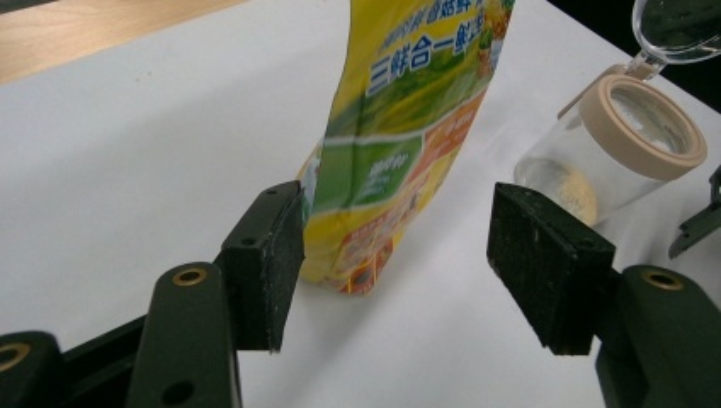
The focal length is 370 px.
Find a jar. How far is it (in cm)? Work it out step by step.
Location: (624, 143)
Endpoints: (566, 114), (646, 193)
Size in pixels = sqrt((646 - 566)^2 + (193 - 114)^2) = 112 px
True size: about 7.3 cm
Depth = focal length * true size / size in pixels = 370 * 7.3 / 112 = 24.1 cm
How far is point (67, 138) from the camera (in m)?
0.218
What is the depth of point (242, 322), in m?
0.074
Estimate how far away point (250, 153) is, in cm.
24.7
